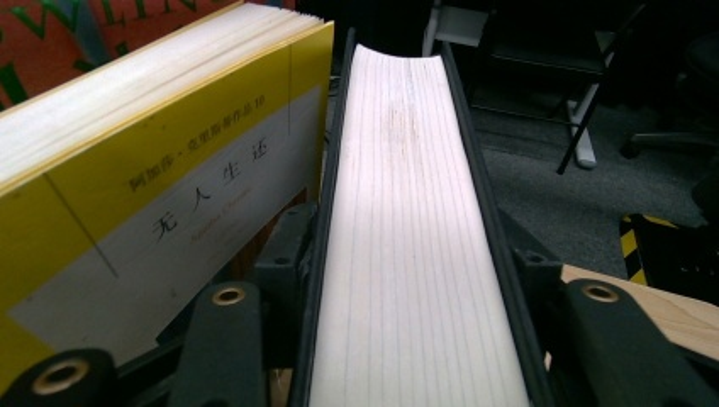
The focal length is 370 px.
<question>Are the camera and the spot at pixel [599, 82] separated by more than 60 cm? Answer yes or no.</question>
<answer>Yes.</answer>
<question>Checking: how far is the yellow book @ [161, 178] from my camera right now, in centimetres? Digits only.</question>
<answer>8.7</answer>
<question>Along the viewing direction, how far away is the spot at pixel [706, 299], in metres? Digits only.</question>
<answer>1.063</answer>
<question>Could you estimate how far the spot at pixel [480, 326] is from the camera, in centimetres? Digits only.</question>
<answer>6.8</answer>
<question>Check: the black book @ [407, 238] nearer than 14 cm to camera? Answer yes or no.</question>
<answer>Yes.</answer>
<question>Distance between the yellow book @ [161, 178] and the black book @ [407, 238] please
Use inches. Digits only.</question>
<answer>2.3</answer>
